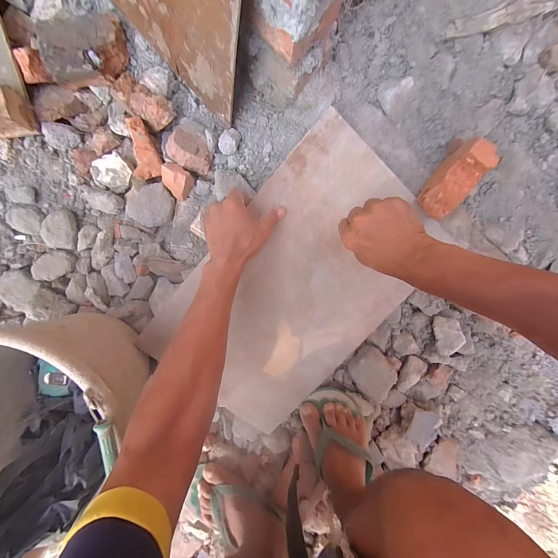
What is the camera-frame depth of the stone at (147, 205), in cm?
44.3
